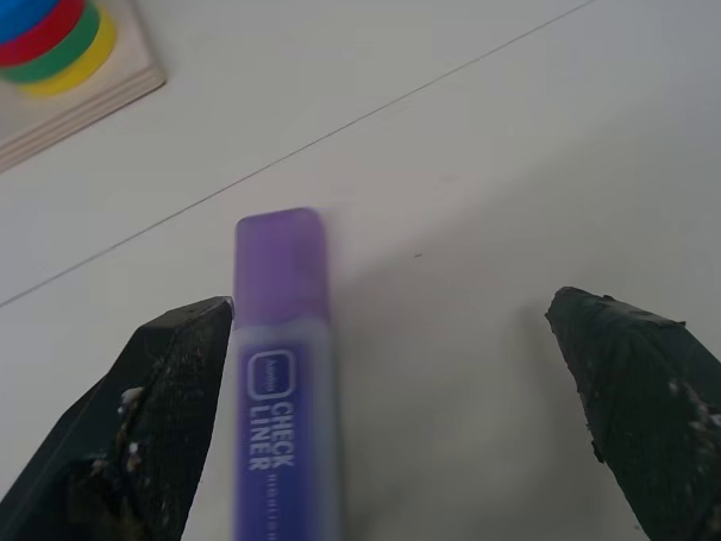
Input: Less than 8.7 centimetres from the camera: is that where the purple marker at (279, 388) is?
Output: No
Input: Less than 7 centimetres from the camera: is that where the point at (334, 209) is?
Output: No
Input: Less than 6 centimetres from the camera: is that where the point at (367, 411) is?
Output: No
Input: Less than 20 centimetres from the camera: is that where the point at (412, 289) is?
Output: Yes
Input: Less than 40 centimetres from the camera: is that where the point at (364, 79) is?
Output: Yes
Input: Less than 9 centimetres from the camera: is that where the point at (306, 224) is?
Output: No
